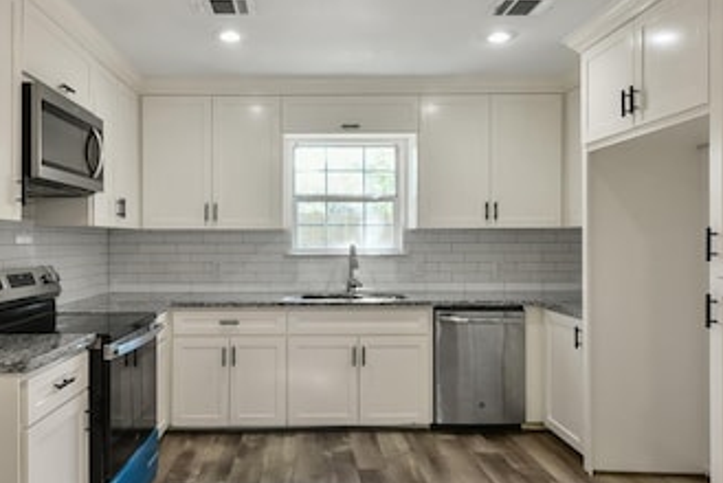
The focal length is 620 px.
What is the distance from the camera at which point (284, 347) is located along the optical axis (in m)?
4.07

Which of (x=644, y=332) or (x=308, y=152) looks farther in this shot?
(x=308, y=152)

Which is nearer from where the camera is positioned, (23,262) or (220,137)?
(23,262)

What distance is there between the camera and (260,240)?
180 inches

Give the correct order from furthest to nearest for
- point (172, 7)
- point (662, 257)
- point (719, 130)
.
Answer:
1. point (662, 257)
2. point (172, 7)
3. point (719, 130)

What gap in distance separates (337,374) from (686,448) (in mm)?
2004

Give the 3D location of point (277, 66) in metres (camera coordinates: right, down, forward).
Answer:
(-0.55, -1.13, 3.97)

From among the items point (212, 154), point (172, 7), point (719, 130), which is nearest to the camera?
point (719, 130)

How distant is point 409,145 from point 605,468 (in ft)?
7.87

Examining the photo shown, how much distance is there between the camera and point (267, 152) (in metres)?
4.28

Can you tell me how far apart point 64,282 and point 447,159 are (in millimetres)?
2644

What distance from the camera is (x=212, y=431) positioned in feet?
13.3

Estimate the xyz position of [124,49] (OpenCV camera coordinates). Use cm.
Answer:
(-139, -112, 351)

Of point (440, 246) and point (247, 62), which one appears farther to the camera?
point (440, 246)

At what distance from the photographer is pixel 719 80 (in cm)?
235

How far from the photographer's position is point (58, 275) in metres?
3.40

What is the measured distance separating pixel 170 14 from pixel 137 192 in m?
1.51

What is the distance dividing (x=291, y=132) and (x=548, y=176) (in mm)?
1823

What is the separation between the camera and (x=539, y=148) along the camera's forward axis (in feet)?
14.7

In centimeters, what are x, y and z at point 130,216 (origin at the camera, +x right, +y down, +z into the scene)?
(-152, -17, 395)

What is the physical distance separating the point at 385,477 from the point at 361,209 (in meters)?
1.98

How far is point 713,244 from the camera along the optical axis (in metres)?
2.41

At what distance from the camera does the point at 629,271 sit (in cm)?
342
